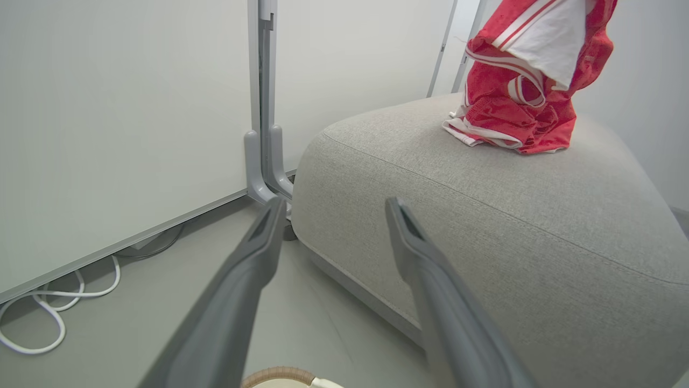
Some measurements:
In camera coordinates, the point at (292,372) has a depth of 11.4 inches.
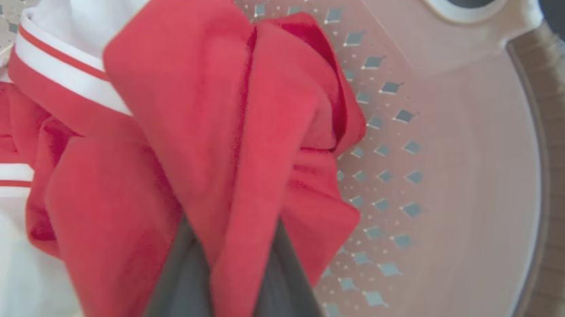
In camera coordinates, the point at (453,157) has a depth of 4.8 inches.
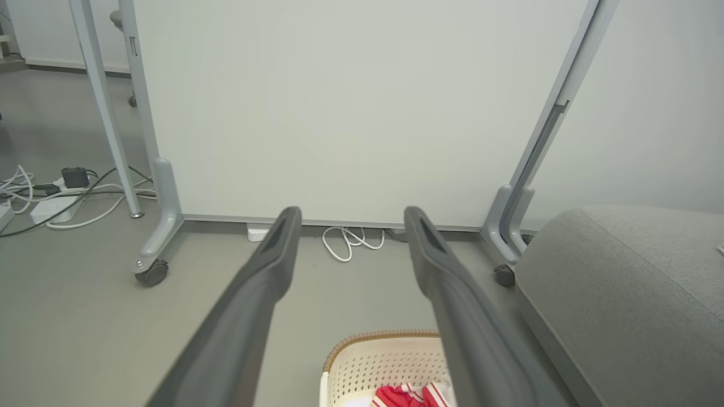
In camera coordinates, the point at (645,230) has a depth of 18.3 inches.
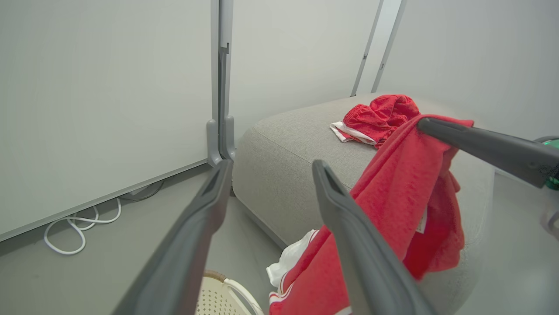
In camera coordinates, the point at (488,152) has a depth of 5.0 inches.
